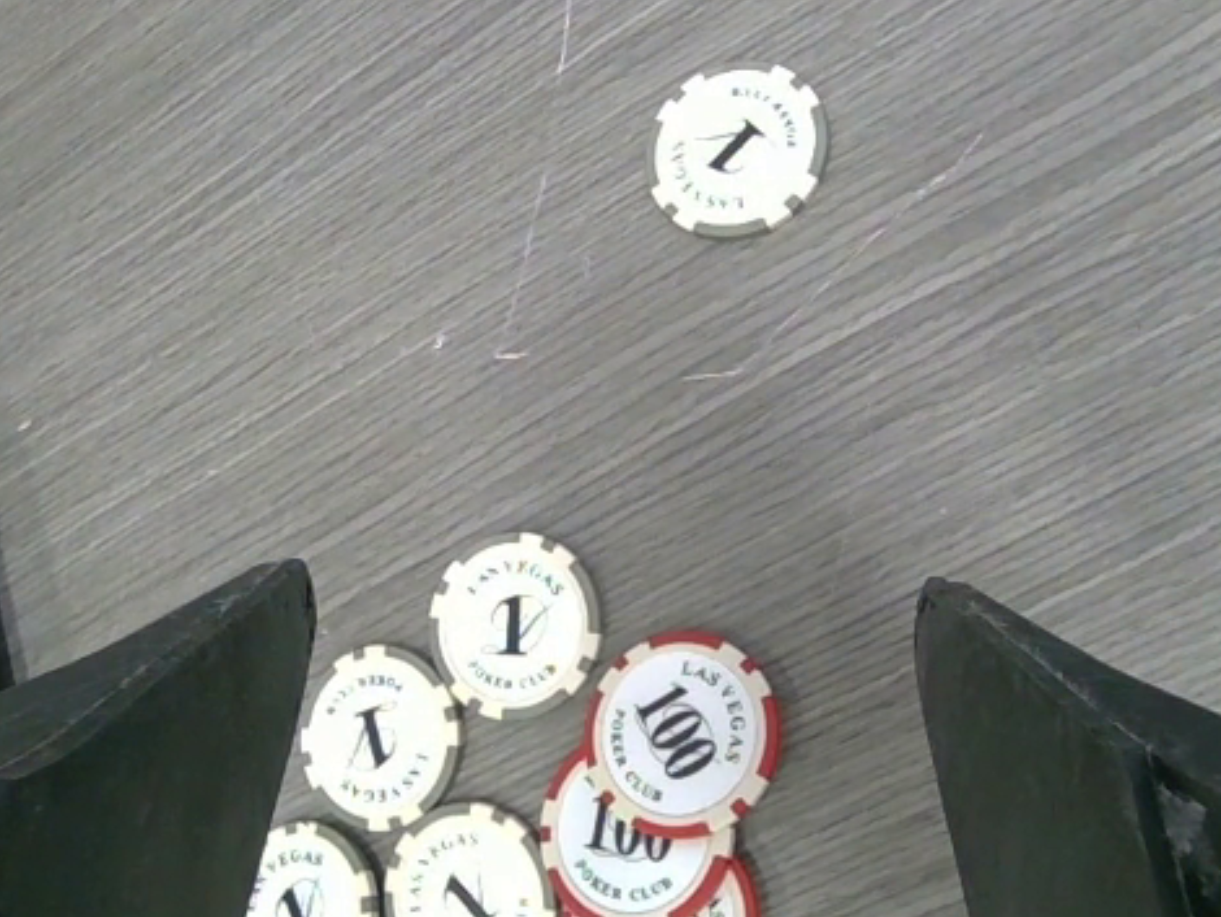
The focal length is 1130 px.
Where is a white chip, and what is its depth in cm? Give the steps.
Position in the image: (380, 731)
Endpoints: (336, 803), (430, 669)
Span in pixels = √((430 - 336)² + (803 - 669)²) = 164 px
Real span ≈ 3.7 cm
Depth = focal length · real span / span in pixels = 1130 · 3.7 / 164 = 25.5 cm
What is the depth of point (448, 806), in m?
0.239
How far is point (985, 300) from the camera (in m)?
0.220
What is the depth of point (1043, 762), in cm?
10.3
